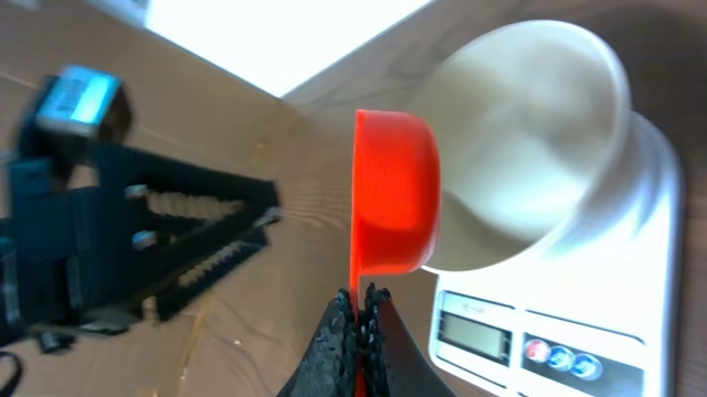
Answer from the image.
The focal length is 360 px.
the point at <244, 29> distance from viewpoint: 28.5 inches
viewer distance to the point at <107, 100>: 7.3 inches
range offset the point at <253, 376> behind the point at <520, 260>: 15.2 inches
